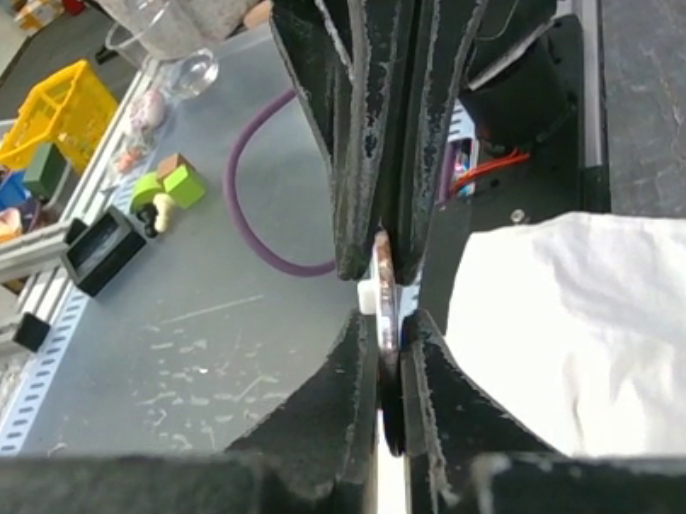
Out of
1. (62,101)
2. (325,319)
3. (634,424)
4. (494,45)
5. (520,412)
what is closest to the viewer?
(634,424)

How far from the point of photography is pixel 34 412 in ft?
2.033

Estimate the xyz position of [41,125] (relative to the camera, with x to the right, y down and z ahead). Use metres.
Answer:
(-1.101, -0.489, 2.787)

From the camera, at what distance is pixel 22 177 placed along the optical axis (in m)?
2.659

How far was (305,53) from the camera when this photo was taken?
17.2 cm

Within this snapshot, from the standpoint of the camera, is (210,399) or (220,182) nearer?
(210,399)

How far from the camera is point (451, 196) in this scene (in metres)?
0.482

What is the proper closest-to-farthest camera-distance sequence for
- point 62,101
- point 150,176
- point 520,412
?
point 520,412 < point 150,176 < point 62,101

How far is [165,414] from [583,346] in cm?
31.4

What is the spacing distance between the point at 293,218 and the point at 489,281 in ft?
0.744

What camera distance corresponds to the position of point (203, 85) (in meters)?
0.798

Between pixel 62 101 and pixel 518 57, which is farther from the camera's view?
pixel 62 101

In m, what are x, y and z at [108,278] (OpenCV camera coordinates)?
(-0.208, 0.018, 0.676)

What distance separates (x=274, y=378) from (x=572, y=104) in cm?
26.1

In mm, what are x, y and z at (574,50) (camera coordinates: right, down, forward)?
(160, -143, 492)

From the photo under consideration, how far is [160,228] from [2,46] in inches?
164.44

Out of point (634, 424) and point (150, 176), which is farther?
point (150, 176)

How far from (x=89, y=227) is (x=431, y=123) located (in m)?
0.628

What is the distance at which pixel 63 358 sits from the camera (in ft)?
2.120

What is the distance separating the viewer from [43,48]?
13.085ft

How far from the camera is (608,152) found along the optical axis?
1.430ft

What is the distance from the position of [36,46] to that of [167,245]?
3.906 m

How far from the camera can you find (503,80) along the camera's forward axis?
42.9cm
